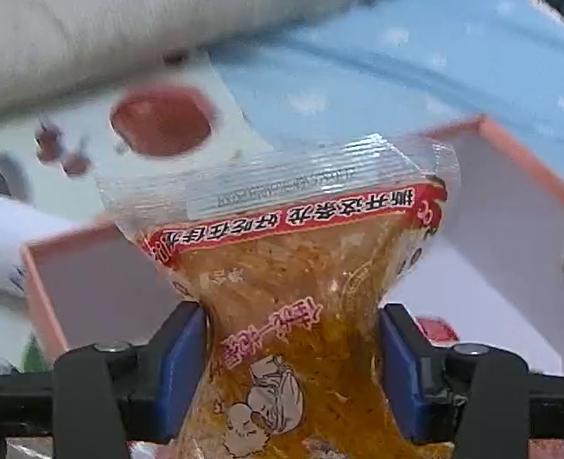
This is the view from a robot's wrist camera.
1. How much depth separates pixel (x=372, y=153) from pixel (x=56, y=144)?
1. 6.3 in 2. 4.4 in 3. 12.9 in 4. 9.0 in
3
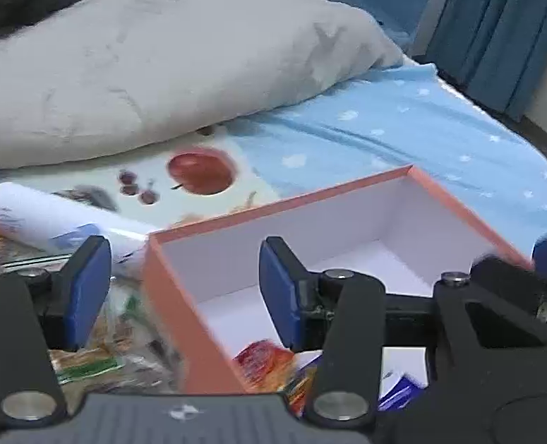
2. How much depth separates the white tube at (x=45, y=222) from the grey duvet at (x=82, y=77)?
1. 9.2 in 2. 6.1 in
2
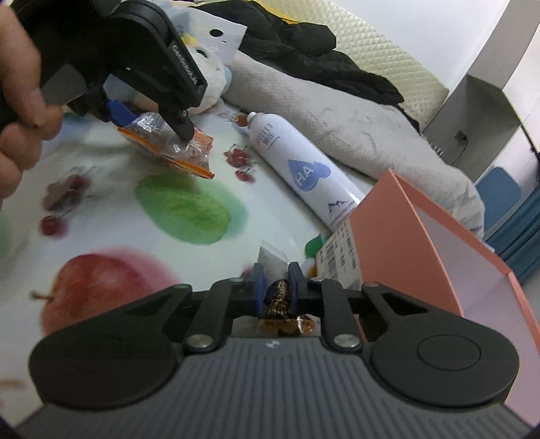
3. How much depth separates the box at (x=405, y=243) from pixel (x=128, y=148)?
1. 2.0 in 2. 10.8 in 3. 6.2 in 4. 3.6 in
4
